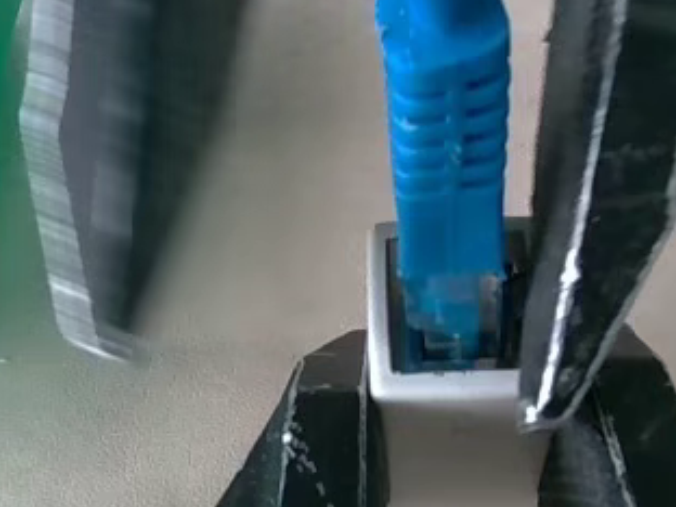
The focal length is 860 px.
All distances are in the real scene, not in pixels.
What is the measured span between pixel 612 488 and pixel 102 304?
0.041 metres

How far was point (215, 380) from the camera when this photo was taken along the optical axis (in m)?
0.124

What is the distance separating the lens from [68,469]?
12.1 cm

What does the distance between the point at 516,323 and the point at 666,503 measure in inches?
0.84

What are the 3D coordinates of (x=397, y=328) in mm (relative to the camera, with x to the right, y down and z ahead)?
(6, 7, 80)

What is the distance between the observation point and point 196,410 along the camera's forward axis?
12.2 cm

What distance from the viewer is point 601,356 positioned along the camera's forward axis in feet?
0.207

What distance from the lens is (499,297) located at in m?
0.076

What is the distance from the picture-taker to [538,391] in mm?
66

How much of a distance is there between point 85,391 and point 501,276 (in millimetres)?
78

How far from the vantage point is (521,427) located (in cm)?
7.6

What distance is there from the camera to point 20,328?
0.139 m

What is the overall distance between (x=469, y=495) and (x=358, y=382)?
22mm

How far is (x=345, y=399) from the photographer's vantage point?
73mm

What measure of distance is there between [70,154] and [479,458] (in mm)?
47

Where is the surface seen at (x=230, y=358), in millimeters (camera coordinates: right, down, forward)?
(-16, 16, 126)

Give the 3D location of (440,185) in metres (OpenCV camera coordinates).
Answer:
(0.008, -0.005, 0.069)
